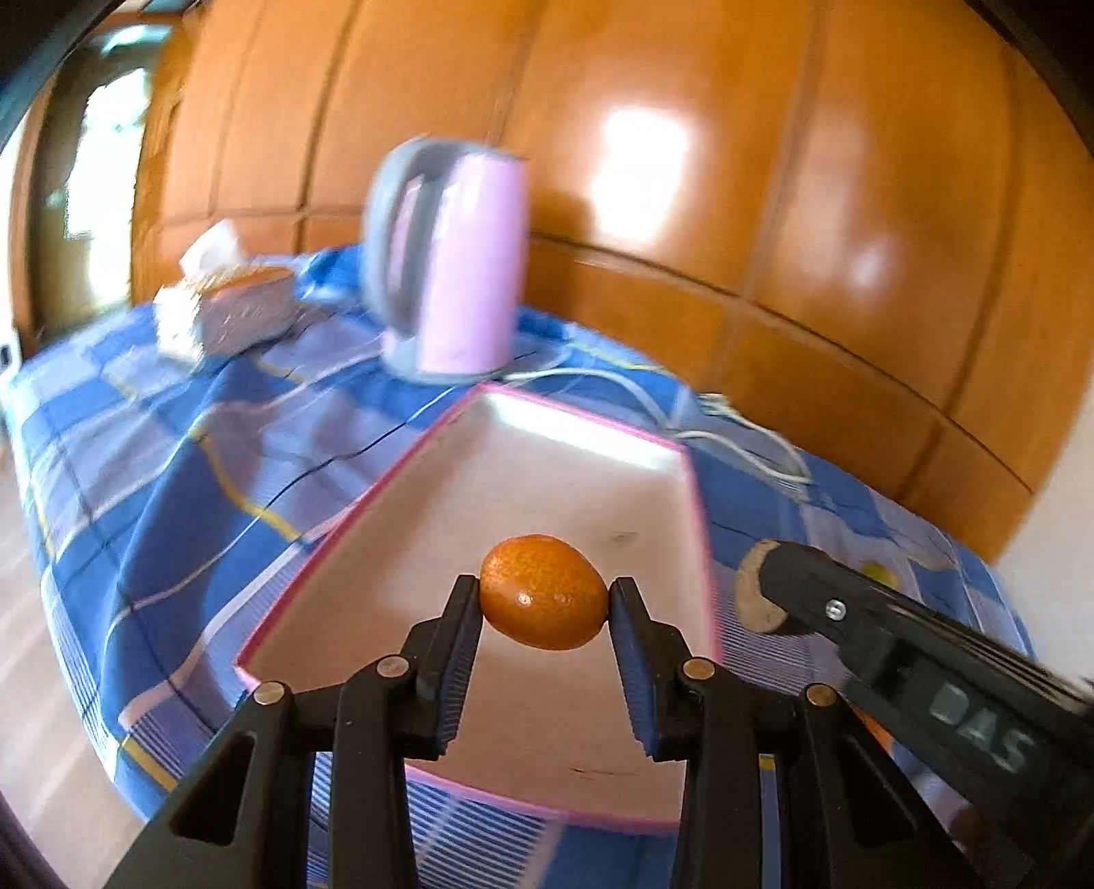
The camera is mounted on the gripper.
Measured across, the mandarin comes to 4 cm.
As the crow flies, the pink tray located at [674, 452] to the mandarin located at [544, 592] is 26 cm.
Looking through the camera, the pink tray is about 34 cm away.
